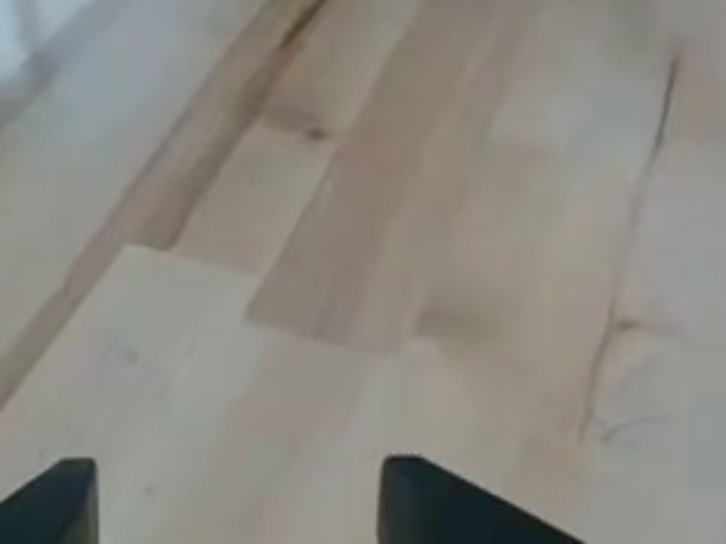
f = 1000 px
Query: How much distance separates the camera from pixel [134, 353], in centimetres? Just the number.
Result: 25.2
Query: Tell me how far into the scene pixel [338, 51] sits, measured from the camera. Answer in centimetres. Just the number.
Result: 38.1
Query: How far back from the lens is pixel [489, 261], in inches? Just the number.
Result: 11.4
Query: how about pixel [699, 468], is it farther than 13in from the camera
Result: Nope.
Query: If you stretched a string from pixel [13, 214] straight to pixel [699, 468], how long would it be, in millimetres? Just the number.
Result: 198
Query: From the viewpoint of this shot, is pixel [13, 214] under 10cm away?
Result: Nope.
